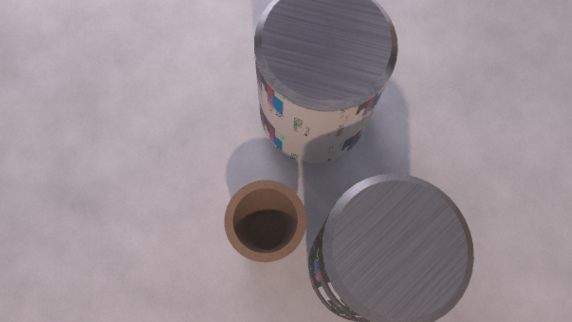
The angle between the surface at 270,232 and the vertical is 90 deg.
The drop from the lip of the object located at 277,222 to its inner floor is 2in.
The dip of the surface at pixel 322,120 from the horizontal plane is 90 deg.
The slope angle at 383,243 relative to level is 0 deg.
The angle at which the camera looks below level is 75 deg.
